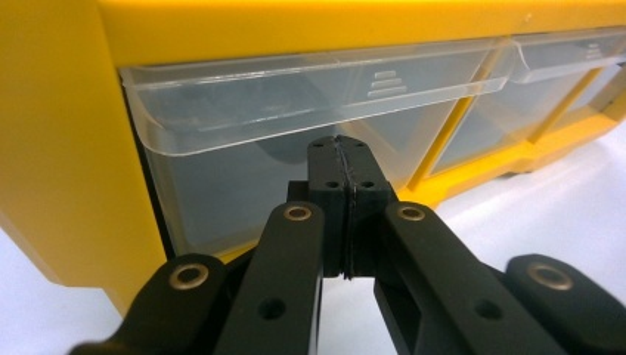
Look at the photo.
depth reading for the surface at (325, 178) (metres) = 0.089
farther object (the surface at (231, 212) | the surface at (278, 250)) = surface at (231, 212)
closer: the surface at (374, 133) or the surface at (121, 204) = surface at (121, 204)
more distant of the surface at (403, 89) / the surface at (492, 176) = surface at (492, 176)
